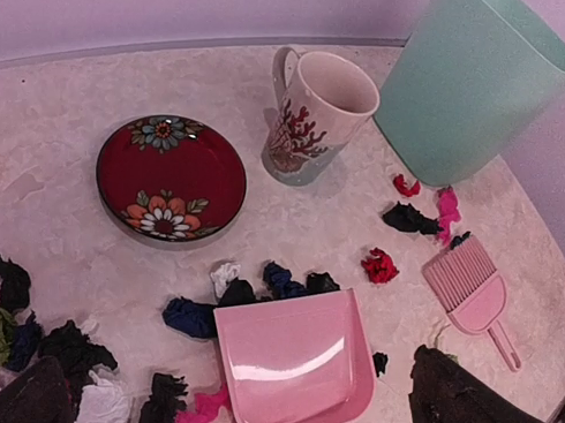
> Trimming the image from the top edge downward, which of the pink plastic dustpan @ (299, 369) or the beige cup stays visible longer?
the pink plastic dustpan
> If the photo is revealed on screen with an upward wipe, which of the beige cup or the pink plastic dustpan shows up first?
the pink plastic dustpan
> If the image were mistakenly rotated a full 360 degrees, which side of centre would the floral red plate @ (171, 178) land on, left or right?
left
